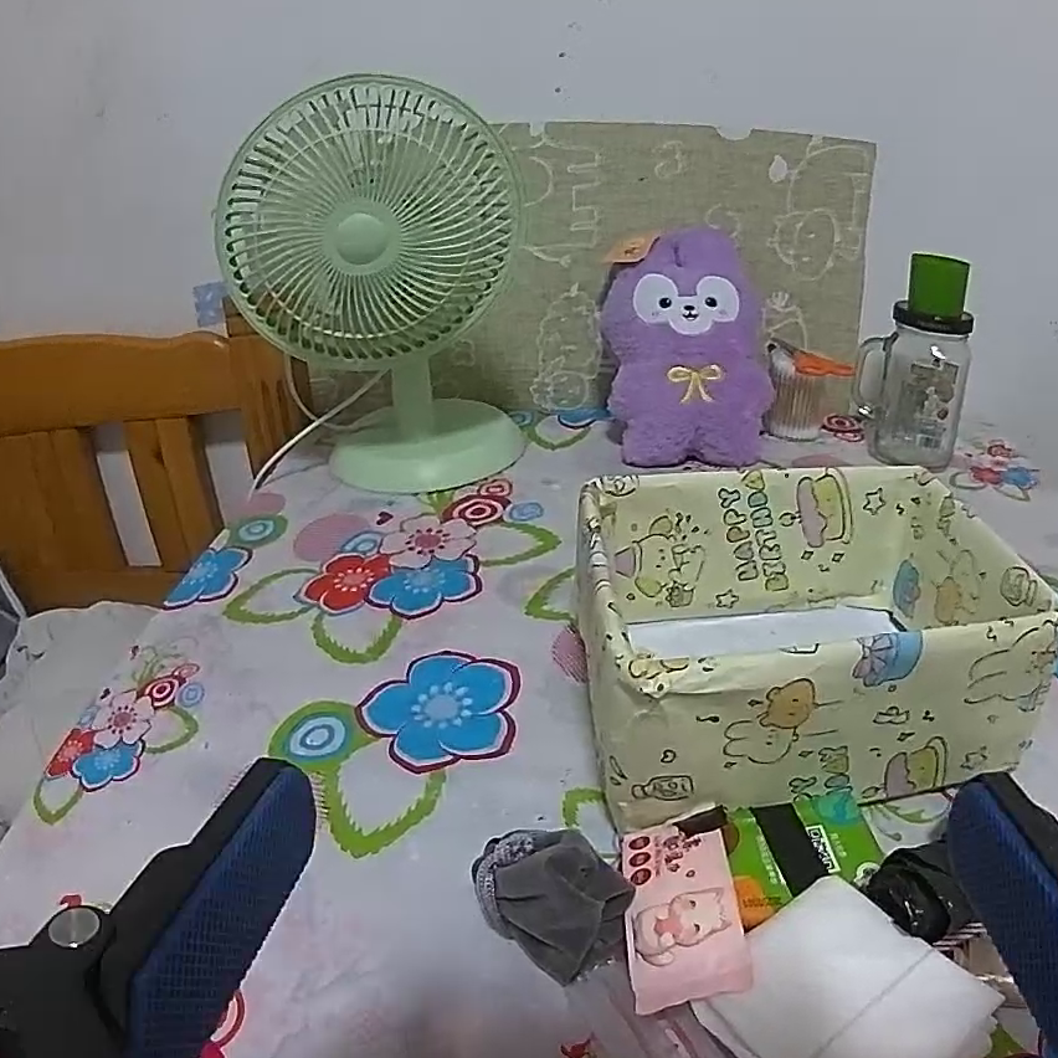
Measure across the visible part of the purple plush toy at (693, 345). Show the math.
Real size ≈ 14.5 cm
Edge pixels: (601, 350), (766, 342)
Size in pixels = √((766 − 601)² + (350 − 342)²) = 165 px
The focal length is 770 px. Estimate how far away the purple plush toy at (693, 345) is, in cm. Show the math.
Distance from the camera = focal length × real size ÷ size in pixels = 770 × 14.5 ÷ 165 = 67.7 cm
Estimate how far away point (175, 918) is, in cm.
6.7
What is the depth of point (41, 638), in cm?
57.8
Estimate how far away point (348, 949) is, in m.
0.256
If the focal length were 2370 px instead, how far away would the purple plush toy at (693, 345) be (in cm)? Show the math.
Distance from the camera = focal length × real size ÷ size in pixels = 2370 × 14.5 ÷ 165 = 208.3 cm
